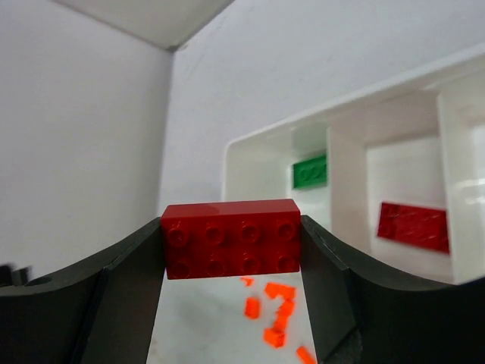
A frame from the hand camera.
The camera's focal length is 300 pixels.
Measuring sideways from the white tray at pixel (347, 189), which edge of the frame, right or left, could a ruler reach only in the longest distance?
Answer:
left
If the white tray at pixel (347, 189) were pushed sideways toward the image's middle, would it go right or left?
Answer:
left
